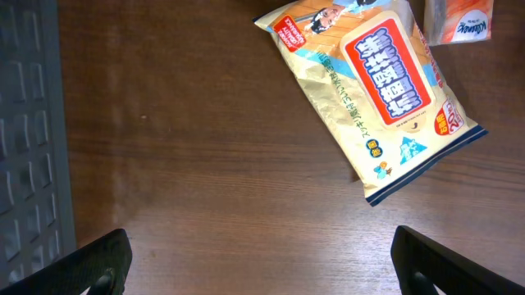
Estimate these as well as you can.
- Up or down, and how much, to bring the fingers in line with the yellow packet at [350, 42] in the wrist camera picture, in inches?
= 2.1 up
- What lateral offset do the fingertips have to make up to be aligned with the yellow packet at [350, 42], in inches?
= 3.0 to the right
- find the forward offset of the yellow packet at [350, 42] from the fingertips along the tool axis
(Unit: inches)
= 7.0
